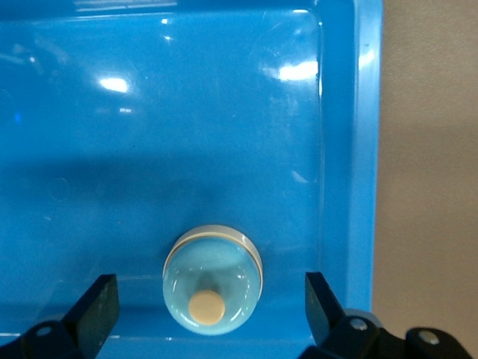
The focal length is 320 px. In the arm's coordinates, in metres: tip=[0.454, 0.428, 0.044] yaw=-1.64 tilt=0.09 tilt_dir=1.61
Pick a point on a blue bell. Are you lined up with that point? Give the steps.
Blue bell: at (213, 278)
Where the gripper would land: (215, 264)
Gap right in the image ≈ -0.001 m
Gap up in the image ≈ -0.007 m
Image right, in the arm's axes = (cos(yaw), sin(yaw)) = (cos(-1.64), sin(-1.64)) = (-0.069, -0.998)
Image up, in the arm's axes = (-sin(yaw), cos(yaw)) = (0.998, -0.069)
Move = gap right × image right + gap up × image up = -0.001 × (-0.069, -0.998) + (-0.007) × (0.998, -0.069) = (-0.007, 0.001) m
Target = tip + move = (0.454, 0.428) + (-0.007, 0.001) = (0.447, 0.429) m
Length of the move = √((-0.007)² + 0.001²) = 0.007 m
Lined up (within 0.02 m)? 0.007 < 0.02, so yes
